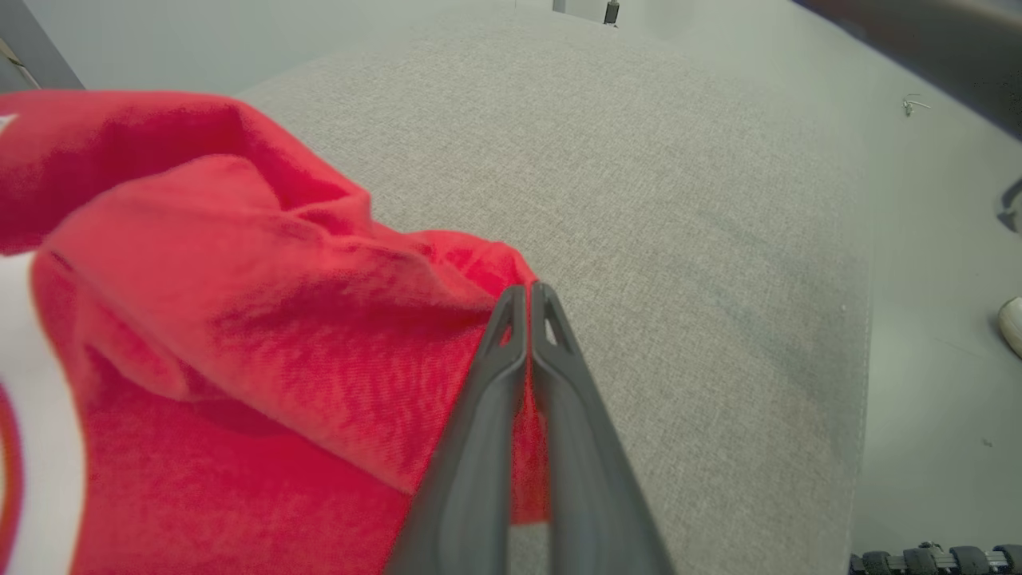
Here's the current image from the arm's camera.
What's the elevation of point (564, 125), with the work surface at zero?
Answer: It's 0.0 inches up.
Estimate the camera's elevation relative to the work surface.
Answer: It's 6.0 inches up.
